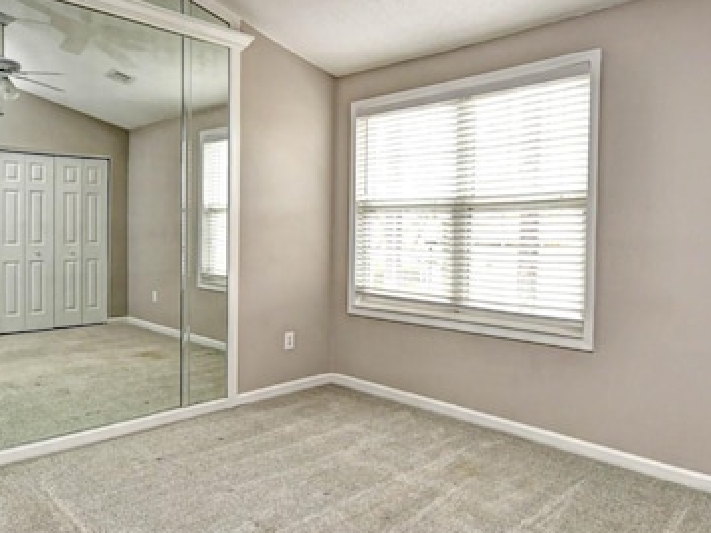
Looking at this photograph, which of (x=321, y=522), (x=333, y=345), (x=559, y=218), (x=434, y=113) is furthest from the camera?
(x=333, y=345)

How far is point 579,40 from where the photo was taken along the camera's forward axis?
317 cm

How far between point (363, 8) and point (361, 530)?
2.87 meters

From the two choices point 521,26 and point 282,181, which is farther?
point 282,181

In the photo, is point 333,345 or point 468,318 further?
point 333,345

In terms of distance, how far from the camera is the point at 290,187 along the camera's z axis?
14.4ft

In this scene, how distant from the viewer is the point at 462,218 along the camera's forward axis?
12.5 ft

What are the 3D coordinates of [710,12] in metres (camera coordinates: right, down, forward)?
(1.74, -1.25, 2.70)

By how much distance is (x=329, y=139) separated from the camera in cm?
461

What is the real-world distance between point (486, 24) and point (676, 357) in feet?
7.08

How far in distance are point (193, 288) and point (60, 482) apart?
139 cm

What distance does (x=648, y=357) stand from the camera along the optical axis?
3028 millimetres

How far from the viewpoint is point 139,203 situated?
3.76 m

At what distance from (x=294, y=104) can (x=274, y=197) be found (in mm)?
736

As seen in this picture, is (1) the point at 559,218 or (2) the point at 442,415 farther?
(2) the point at 442,415

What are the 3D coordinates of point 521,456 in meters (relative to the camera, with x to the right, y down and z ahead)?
(0.93, 1.05, 3.29)

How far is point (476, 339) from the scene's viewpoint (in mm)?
3788

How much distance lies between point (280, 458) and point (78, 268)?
1658mm

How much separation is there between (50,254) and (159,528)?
5.63 ft

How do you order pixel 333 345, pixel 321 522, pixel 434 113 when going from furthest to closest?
pixel 333 345 → pixel 434 113 → pixel 321 522

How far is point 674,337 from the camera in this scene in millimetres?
2933

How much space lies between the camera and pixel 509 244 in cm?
356

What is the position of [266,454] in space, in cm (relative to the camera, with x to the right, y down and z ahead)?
(-49, 104, 333)
